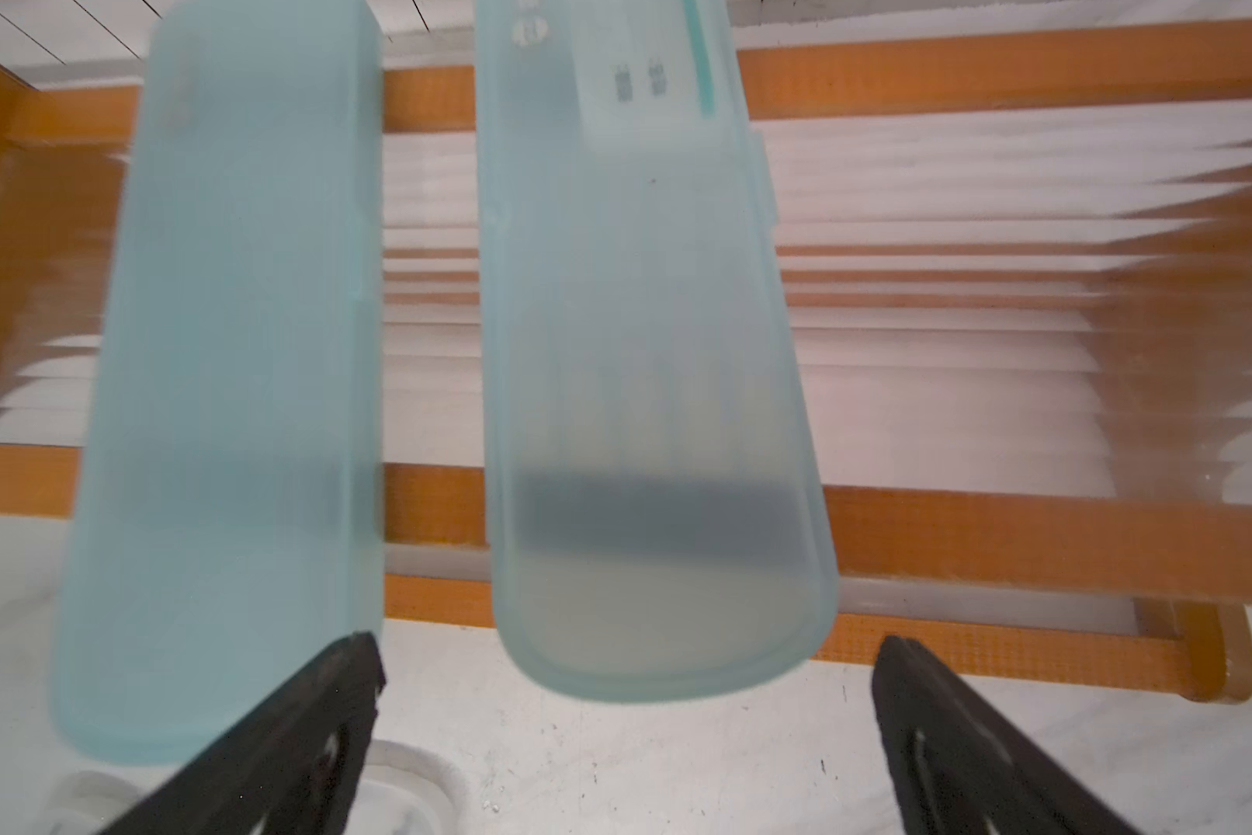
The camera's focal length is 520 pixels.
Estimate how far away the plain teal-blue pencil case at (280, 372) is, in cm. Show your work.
Real span ≈ 7.7 cm
Edges: (101, 345), (380, 388)
Apparent span = √((380 - 101)² + (388 - 345)²) = 282 px
Depth = focal length × real span / apparent span = 520 × 7.7 / 282 = 14.2 cm
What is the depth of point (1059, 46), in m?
0.151
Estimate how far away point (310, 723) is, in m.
0.077
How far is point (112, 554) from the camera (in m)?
0.124
